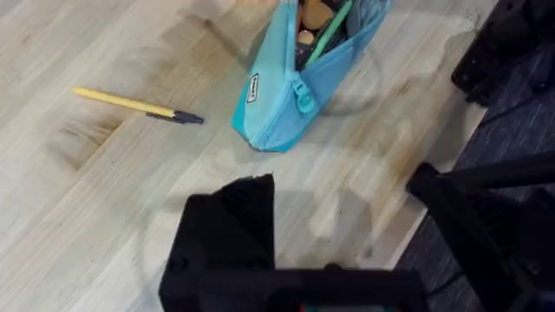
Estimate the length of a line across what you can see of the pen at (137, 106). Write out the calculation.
Physical size ≈ 14.8 cm
Endpoints: (73, 90), (203, 123)
Apparent size = √((203 - 73)² + (123 - 90)²) = 134 px
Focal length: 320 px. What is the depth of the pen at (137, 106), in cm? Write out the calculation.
Depth = focal length × physical size / apparent size = 320 × 14.8 / 134 = 35.3 cm
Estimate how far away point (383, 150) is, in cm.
40.5
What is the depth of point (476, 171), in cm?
31.1
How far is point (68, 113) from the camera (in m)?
0.35
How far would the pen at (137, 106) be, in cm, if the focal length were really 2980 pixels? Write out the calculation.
Depth = focal length × physical size / apparent size = 2980 × 14.8 / 134 = 329.1 cm
